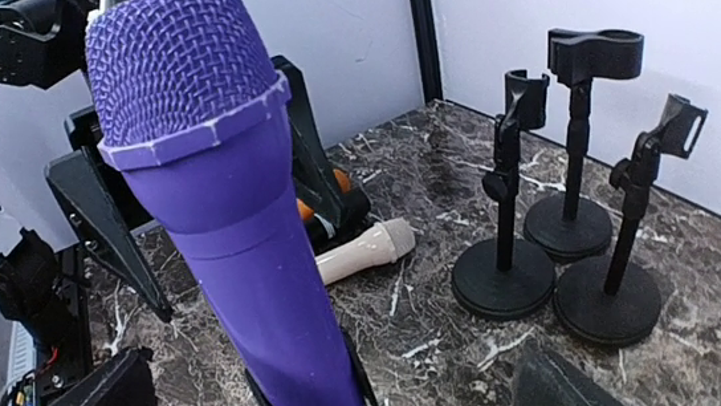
Which half of the photo would you search to find the part of the stand near [502, 277], left or right?
(A) right
(B) left
(A)
If you push the stand near [502, 277] toward the centre of the photo, on which side of it are you, left or right?
(A) right
(B) left
(A)
